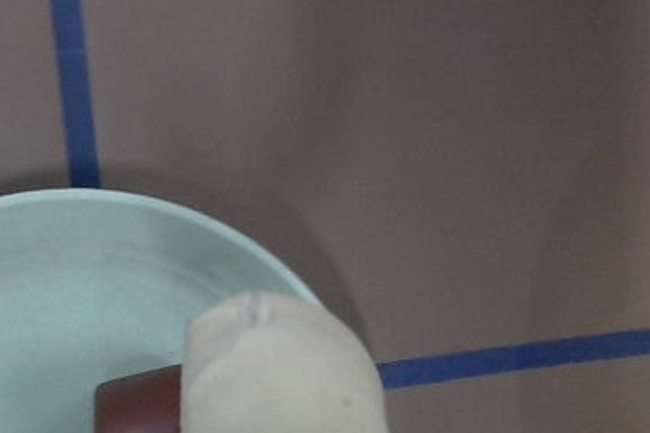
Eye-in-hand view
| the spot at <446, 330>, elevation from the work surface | 0.0 inches |
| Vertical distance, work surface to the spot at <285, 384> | 5.2 inches |
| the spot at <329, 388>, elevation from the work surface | 5.2 inches |
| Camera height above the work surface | 10.9 inches |
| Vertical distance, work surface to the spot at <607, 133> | 0.0 inches |
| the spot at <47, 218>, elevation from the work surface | 0.7 inches |
